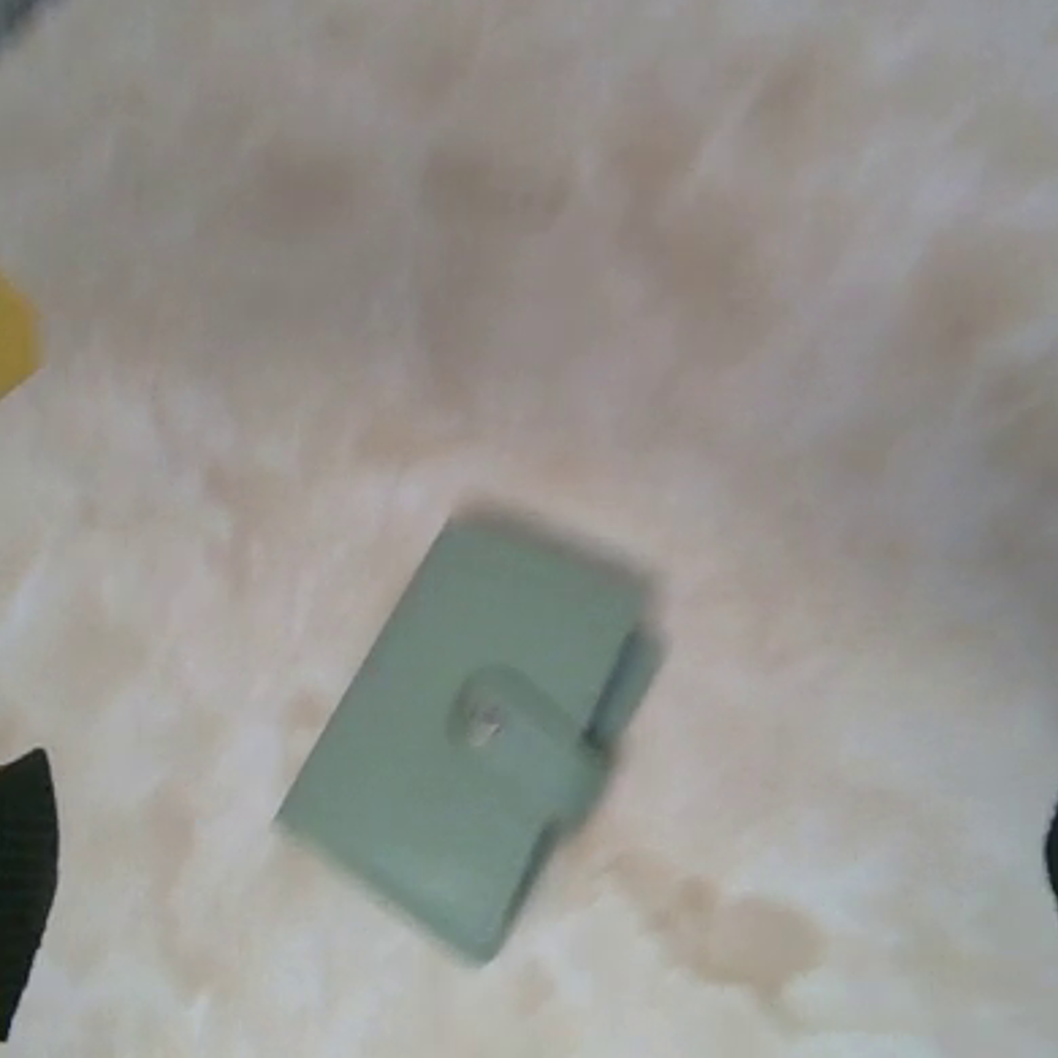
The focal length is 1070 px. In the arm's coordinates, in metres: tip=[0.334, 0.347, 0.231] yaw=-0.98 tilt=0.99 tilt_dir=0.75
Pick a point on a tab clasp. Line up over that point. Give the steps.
Tab clasp: pixel (538, 750)
Going straight down, the gripper lands at: (739, 960)
Offset right in the image ≈ -0.050 m
Offset up in the image ≈ 0.054 m
Image right, in the arm's axes = (cos(yaw), sin(yaw)) = (cos(-0.98), sin(-0.98)) = (0.557, -0.830)
Image up, in the arm's axes = (-sin(yaw), cos(yaw)) = (0.830, 0.557)
Move = offset right × image right + offset up × image up = -0.050 × (0.557, -0.830) + 0.054 × (0.830, 0.557) = (0.017, 0.072) m
Target = tip + move = (0.334, 0.347) + (0.017, 0.072) = (0.351, 0.419) m
Length of the move = √(0.017² + 0.072²) = 0.074 m
Already lined up (within 0.02 m)? 0.074 ≥ 0.02, so no
